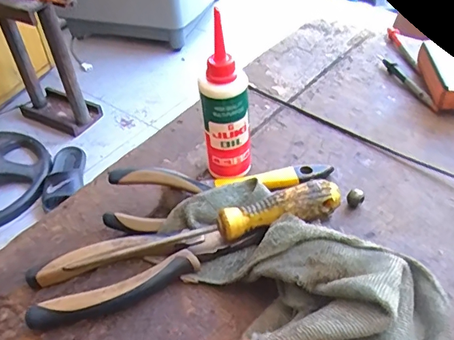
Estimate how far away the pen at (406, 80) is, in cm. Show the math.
Opposite edges: (379, 55), (436, 111)
Actual size across the line of sight ≈ 9.5 cm
Size in pixels = √((436 - 379)² + (111 - 55)²) = 80 px
Focal length ≈ 470 px
Distance from the camera = focal length × actual size / size in pixels = 470 × 9.5 / 80 = 55.8 cm
